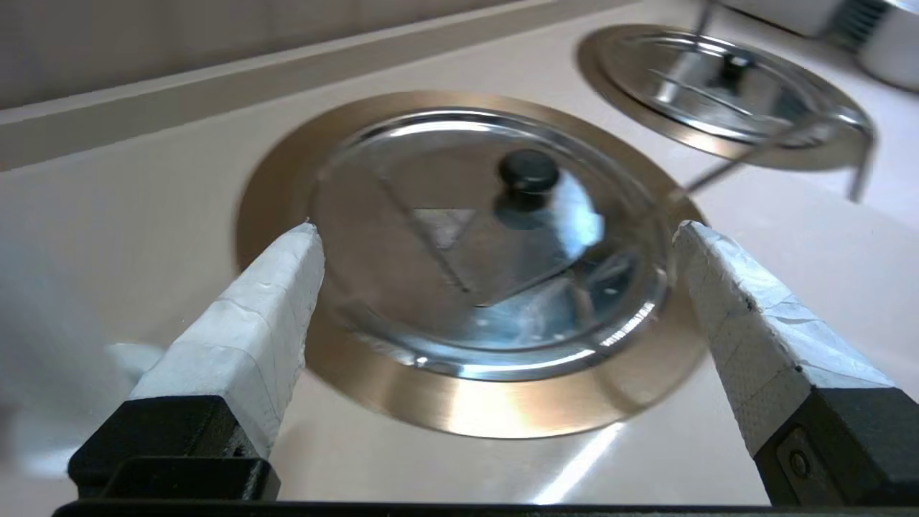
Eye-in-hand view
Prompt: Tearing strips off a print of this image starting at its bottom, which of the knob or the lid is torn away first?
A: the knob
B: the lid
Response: B

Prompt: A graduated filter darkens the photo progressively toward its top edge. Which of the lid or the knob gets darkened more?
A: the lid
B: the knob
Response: B

